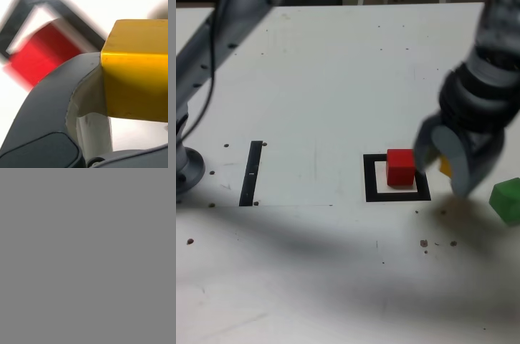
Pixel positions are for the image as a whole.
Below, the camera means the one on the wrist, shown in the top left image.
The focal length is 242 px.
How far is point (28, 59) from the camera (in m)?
0.18
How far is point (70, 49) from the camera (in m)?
0.20
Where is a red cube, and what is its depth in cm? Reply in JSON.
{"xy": [41, 51], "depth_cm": 17.7}
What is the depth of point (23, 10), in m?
0.21
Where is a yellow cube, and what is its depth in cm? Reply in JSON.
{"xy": [149, 68], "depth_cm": 10.1}
